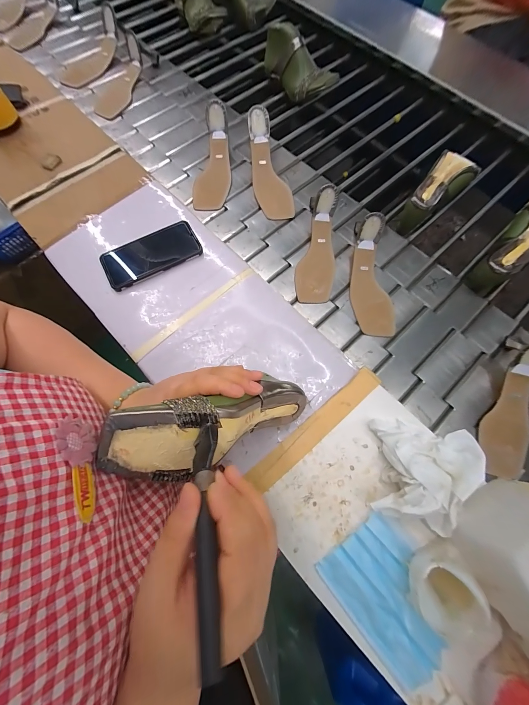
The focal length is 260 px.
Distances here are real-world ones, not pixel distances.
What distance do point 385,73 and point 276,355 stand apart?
84.4 cm

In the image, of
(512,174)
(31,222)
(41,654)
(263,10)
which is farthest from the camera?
(263,10)

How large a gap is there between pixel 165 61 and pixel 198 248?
0.64 meters

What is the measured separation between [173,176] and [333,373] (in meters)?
0.56

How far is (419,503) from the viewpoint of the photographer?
30.2cm

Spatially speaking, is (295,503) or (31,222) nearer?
(295,503)

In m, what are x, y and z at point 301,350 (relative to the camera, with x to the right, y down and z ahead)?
(0.059, -0.004, 0.415)

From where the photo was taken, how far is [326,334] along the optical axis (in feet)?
1.55

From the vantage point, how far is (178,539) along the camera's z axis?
0.16 m

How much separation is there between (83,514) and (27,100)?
87.3cm

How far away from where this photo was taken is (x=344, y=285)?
0.51 meters

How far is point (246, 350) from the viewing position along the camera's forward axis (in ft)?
1.34

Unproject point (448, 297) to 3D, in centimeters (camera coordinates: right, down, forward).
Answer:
(35.5, -10.5, 50.3)

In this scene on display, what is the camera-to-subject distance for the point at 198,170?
581mm

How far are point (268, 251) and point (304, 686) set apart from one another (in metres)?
1.26

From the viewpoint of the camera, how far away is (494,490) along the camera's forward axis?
325 mm

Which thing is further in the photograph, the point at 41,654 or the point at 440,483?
the point at 440,483

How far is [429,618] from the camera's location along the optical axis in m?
0.28

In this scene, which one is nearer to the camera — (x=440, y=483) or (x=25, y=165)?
(x=440, y=483)

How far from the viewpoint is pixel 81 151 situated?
51.9cm

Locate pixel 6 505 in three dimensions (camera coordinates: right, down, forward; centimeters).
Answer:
(-15.3, 9.1, 15.5)

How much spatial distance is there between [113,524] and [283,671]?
42.90 inches

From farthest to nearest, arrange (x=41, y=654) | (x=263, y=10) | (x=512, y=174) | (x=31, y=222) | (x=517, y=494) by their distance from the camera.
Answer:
(x=263, y=10) > (x=512, y=174) > (x=31, y=222) > (x=517, y=494) > (x=41, y=654)
